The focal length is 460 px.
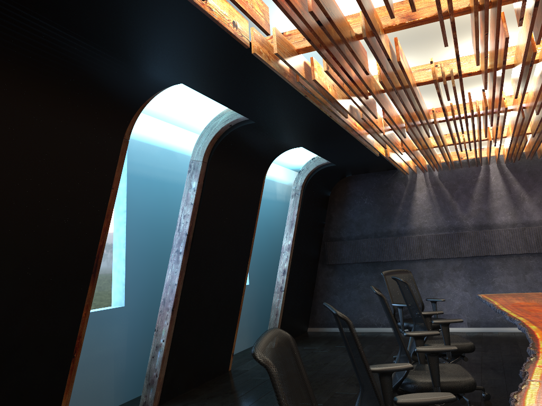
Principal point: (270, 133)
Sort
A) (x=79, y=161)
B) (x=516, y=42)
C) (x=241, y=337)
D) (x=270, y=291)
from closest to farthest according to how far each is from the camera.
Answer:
1. (x=79, y=161)
2. (x=516, y=42)
3. (x=241, y=337)
4. (x=270, y=291)

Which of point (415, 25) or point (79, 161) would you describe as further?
point (79, 161)

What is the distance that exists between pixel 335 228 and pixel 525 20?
6.98m

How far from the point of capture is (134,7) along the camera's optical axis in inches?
112

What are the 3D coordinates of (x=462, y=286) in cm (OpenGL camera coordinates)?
(349, -280, -847)

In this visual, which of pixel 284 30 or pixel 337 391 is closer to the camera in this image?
pixel 284 30

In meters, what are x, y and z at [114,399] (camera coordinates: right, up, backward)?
(-1.75, -2.97, -5.18)

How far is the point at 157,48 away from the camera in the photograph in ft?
11.2

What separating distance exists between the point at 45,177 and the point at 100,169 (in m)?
0.54

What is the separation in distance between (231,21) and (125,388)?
459 cm

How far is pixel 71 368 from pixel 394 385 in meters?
2.70

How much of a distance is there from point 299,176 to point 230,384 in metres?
3.69

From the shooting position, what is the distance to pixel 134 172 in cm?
611

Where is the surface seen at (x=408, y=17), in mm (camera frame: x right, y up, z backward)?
(998, 843, -3360)

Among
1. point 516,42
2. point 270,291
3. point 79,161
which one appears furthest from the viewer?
point 270,291

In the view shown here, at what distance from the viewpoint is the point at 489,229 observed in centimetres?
848

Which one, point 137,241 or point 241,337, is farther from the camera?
point 241,337

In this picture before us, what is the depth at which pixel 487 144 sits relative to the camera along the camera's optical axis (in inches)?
296

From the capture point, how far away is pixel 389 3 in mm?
2764

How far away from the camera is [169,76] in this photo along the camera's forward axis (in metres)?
3.92

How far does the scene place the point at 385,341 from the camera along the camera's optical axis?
7.94 m

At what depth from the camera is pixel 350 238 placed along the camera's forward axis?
948 centimetres

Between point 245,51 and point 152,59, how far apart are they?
2.37 feet
